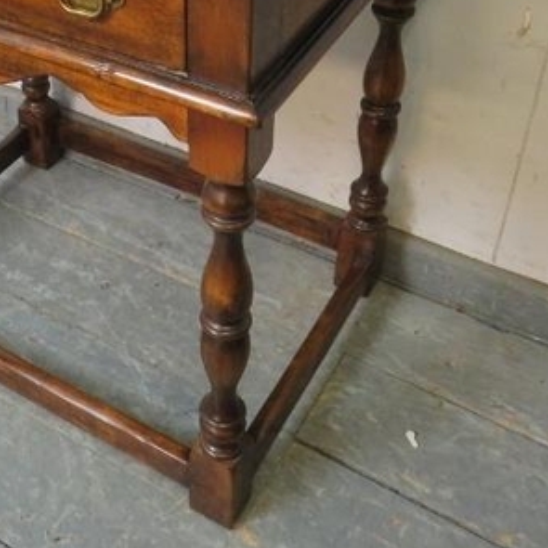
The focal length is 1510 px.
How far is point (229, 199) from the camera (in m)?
1.461
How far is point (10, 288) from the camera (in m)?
2.079
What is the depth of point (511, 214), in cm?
190.6
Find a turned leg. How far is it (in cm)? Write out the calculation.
Position in the image: (223, 357)
Edge pixels: (220, 521), (231, 186)
Size in pixels = √((231 - 220)² + (521 - 186)²) = 335 px
Physical size ≈ 35.5 cm
Distance from the camera = focal length × physical size / size in pixels = 1510 × 35.5 / 335 = 160.0 cm
